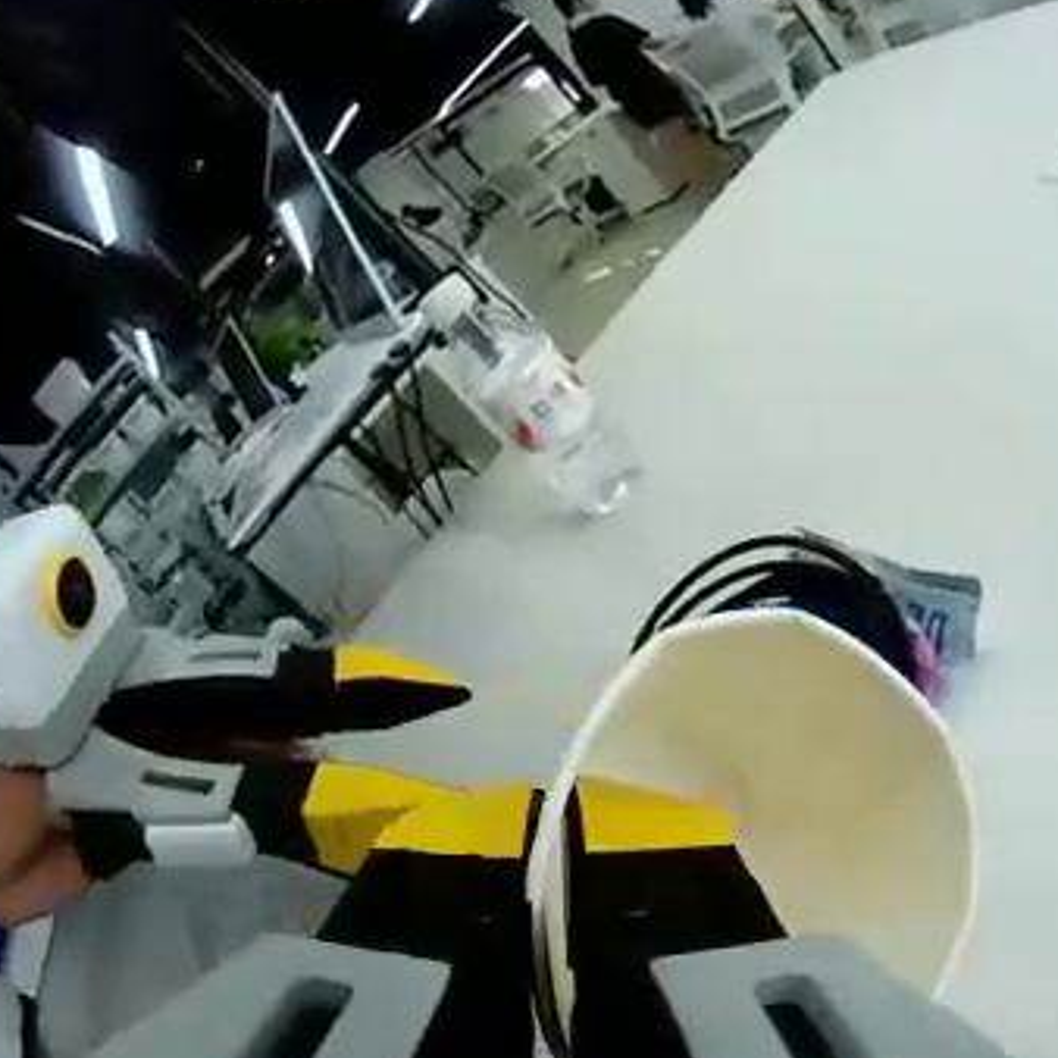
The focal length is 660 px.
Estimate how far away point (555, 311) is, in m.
3.98
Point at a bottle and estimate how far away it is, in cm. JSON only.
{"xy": [521, 380], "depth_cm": 37.4}
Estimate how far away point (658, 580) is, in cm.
34.4
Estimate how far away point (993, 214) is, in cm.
34.6
